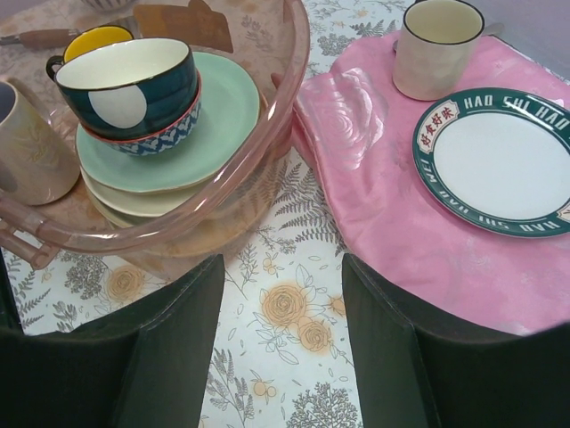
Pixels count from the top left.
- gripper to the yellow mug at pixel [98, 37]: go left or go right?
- It's left for the yellow mug at pixel [98, 37].
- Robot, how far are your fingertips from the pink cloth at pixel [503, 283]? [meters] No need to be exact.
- Around 0.28 m to the pink cloth at pixel [503, 283].
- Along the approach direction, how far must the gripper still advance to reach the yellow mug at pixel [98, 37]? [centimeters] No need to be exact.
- That'd be 37 cm.
